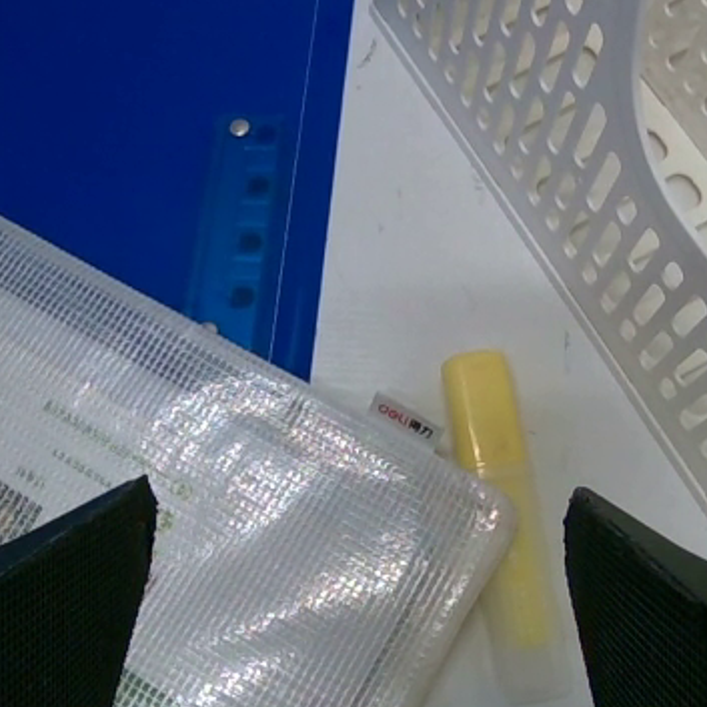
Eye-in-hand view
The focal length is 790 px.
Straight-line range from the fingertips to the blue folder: 10 inches.
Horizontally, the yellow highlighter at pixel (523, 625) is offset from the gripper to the right.
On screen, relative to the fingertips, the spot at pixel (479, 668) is lower.
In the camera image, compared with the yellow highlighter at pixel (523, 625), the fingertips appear higher.
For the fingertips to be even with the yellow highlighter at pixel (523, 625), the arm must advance 1 inch.
